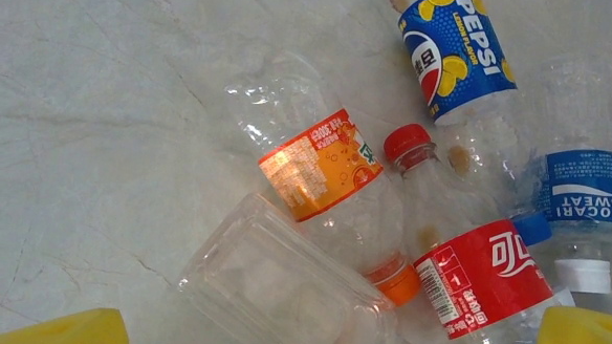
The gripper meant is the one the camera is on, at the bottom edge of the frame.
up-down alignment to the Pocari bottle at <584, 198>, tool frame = Down 5.1 centimeters
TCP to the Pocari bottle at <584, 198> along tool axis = 15.1 centimeters
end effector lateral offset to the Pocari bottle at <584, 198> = Right 15.7 centimeters
